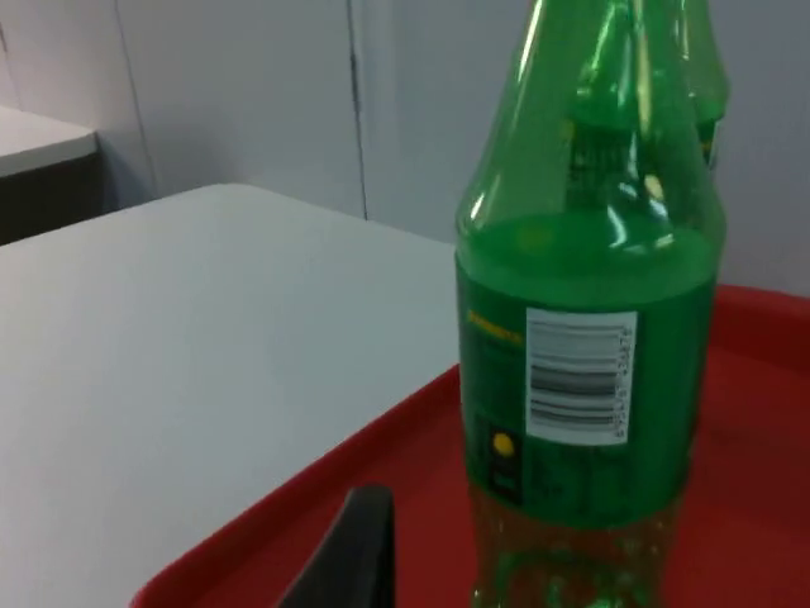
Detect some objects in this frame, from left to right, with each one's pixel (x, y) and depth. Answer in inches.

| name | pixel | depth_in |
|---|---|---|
| green plastic bottle | [591, 227] | 6.4 |
| red tray | [743, 538] | 12.1 |

